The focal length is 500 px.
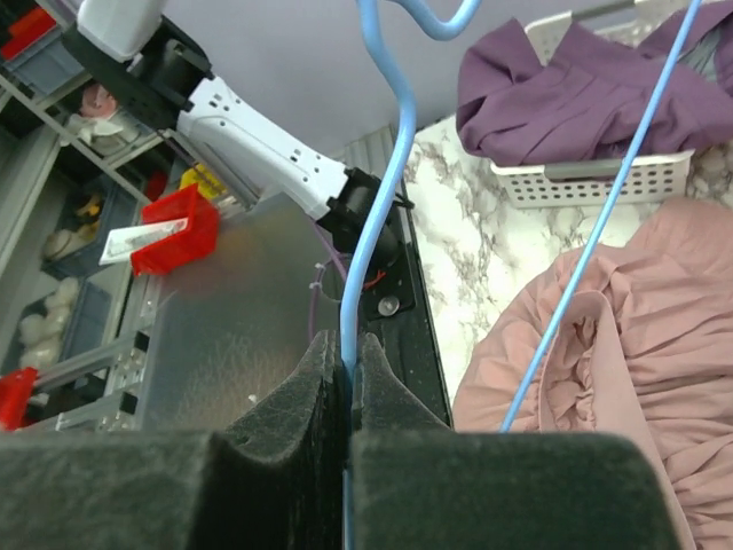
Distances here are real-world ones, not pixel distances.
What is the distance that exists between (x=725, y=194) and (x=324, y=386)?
59.4 cm

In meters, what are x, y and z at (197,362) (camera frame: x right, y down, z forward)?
(-0.268, 0.139, 0.787)

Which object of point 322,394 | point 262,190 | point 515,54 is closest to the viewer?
point 322,394

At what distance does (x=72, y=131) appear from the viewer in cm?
246.5

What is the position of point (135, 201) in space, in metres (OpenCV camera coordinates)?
(-1.374, -0.439, 2.961)

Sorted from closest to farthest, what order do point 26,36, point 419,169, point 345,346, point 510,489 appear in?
point 510,489 → point 345,346 → point 419,169 → point 26,36

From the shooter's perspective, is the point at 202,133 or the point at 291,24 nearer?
the point at 202,133

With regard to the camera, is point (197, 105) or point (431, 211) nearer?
point (197, 105)

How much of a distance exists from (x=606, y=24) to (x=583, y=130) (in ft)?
0.88

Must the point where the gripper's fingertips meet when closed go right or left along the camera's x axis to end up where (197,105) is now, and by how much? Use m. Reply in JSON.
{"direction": "left", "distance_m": 0.177}

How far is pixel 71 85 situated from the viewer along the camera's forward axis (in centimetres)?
225.4

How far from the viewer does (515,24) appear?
25.91 inches

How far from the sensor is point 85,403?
2.843 feet

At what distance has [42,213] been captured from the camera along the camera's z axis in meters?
2.85

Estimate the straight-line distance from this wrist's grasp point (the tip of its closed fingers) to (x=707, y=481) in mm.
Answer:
323

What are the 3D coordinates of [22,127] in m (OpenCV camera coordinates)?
(-1.831, -0.782, 2.634)

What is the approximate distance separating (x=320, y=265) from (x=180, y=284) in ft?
1.06

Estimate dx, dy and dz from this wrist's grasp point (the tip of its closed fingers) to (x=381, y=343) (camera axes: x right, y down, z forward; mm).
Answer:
(24, 67, 487)

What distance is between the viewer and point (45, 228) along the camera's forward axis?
2816 millimetres

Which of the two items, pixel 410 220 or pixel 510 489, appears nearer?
pixel 510 489

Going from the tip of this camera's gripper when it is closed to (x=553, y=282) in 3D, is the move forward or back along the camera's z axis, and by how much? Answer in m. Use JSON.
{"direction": "forward", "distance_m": 0.314}

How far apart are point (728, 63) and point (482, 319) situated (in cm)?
36.0

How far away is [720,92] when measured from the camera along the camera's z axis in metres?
0.45

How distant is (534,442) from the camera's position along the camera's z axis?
0.03 m

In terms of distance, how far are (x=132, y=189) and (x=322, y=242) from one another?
2524mm

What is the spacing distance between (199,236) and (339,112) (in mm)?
335

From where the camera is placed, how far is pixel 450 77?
32.07 inches
